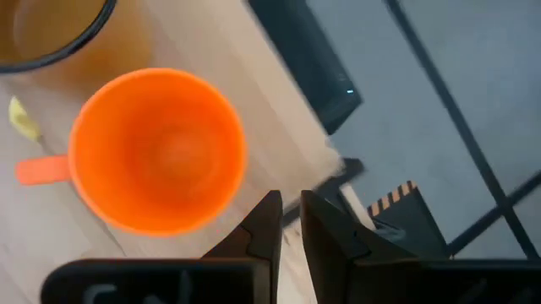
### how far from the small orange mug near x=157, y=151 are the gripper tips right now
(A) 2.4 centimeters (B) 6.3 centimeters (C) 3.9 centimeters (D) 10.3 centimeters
(D) 10.3 centimeters

